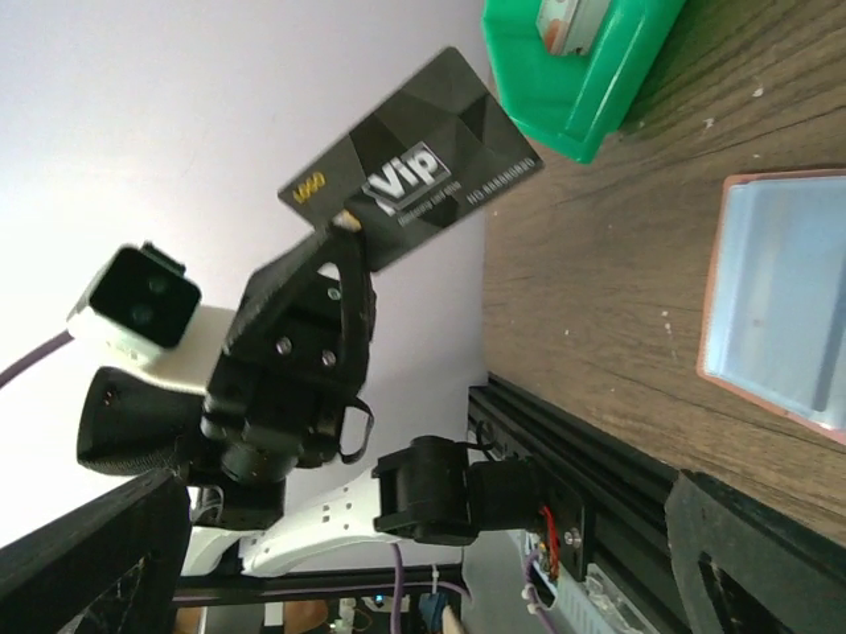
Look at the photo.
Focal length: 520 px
What's the spacing between the jaw tips and the dark card at <417, 177>? 12.2 cm.
